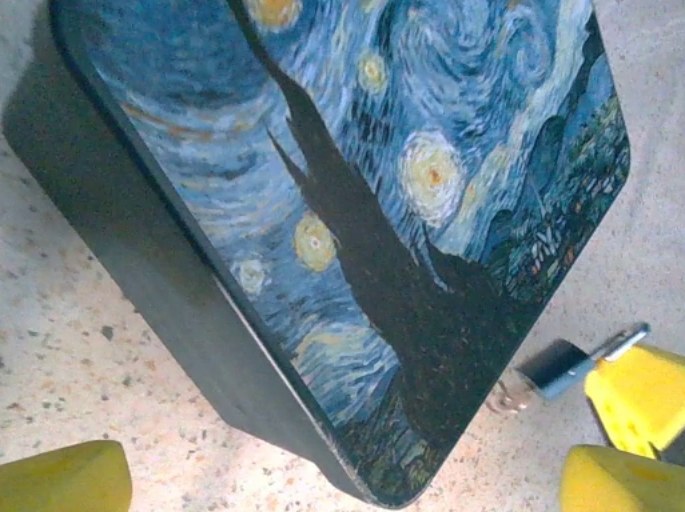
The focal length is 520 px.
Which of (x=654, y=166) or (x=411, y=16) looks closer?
(x=411, y=16)

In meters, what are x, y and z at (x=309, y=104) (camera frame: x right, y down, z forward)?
(-0.007, -0.030, 0.104)

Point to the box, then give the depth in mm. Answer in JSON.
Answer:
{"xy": [417, 160], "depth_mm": 125}

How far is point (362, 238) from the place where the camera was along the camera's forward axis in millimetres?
113

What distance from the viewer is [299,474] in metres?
0.19

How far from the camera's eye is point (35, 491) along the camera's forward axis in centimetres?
6.8

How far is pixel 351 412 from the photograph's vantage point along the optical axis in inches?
4.34

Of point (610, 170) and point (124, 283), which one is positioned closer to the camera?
point (124, 283)

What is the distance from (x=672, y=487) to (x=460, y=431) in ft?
0.21

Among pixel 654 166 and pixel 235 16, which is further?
pixel 654 166

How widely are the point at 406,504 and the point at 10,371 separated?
107 mm

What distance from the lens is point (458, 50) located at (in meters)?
0.14

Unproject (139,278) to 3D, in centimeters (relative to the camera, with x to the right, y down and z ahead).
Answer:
(-5.1, 0.6, 12.9)

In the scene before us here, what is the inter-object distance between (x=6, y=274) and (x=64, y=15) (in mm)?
84

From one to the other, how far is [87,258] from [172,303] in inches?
1.67

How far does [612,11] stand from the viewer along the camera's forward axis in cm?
37.2

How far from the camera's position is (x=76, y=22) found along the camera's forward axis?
0.254ft

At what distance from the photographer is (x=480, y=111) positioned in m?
0.14
